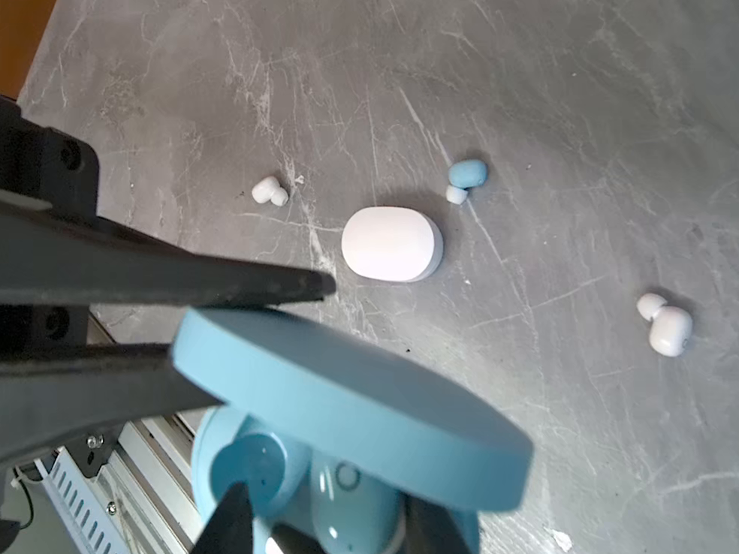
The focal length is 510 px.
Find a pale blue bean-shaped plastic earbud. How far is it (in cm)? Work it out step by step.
Location: (357, 519)
Endpoints: (311, 510), (401, 506)
Size in the image = √((401 - 311)² + (510 - 506)²) = 90 px
True size ≈ 1.5 cm
Distance = focal length · true size / size in the image = 510 · 1.5 / 90 = 8.5 cm
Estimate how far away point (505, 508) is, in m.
0.064
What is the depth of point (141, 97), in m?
0.464
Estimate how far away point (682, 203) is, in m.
0.246
